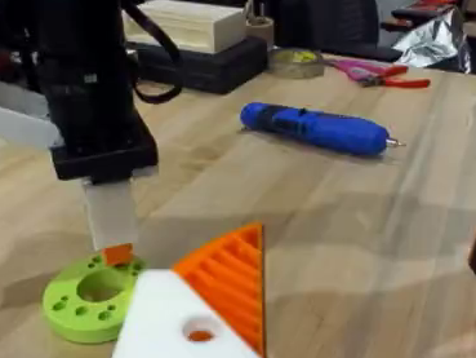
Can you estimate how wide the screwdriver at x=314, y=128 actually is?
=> around 4.7 centimeters
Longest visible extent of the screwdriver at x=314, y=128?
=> around 21.6 centimeters
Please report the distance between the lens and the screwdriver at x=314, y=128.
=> around 60.9 centimeters
